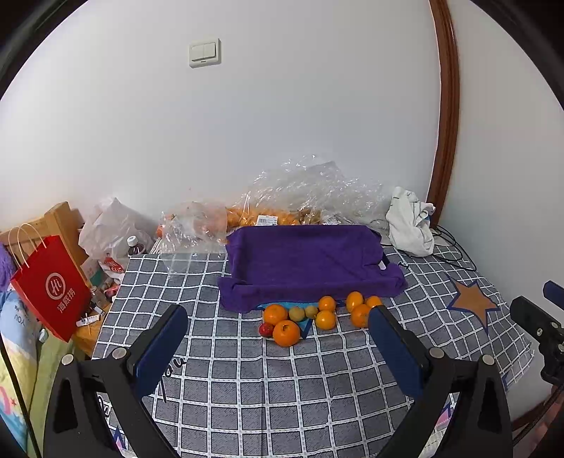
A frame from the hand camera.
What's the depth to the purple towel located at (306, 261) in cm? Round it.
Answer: 48 centimeters
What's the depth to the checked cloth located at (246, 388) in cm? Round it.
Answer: 25 centimeters
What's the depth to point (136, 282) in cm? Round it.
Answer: 41 centimeters
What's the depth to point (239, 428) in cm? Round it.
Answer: 20 centimeters
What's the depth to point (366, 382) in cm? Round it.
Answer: 25 centimeters
